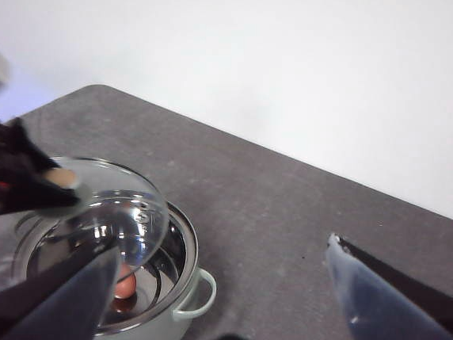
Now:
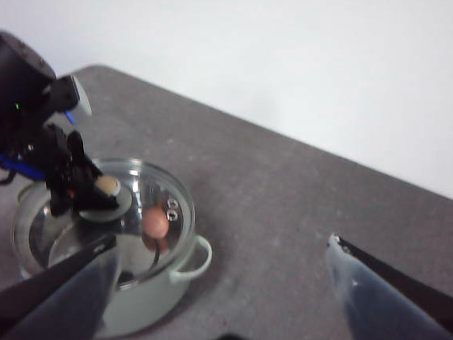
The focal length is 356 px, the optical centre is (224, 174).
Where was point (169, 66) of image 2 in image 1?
[169, 87]
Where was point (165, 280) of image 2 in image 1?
[168, 318]
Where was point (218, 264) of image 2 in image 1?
[221, 296]
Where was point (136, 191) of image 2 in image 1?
[137, 220]
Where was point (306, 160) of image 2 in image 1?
[310, 182]
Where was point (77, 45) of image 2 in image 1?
[76, 65]
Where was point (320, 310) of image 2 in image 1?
out of view
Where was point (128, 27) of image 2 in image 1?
[128, 48]
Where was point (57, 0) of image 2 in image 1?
[57, 20]
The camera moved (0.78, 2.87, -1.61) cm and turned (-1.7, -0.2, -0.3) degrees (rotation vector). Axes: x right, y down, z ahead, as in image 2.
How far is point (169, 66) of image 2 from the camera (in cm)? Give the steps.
Same point in image 1: (169, 87)
Lens distortion: small
Without the rotation = (169, 87) rotated by (1.7, 0.2, 0.3) degrees = (170, 75)
Shift in y = 75 - 66 = 9 px, too small to triangulate
Estimated depth ≈ 99.3 cm
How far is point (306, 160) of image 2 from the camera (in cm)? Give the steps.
Same point in image 1: (310, 182)
Lens distortion: small
Without the rotation = (310, 182) rotated by (1.7, 0.2, 0.3) degrees = (311, 172)
Shift in y = 172 - 160 = 12 px
Pixels from centre = 172 - 174 = -2 px
Depth = (focal length * move down - pixels from centre * move ahead) / shift = (356 * 2.87 - (-2) * (-1.61)) / 12 = (1021.72 - 3.22) / 12 = 1018.5 / 12 = 84.9 cm
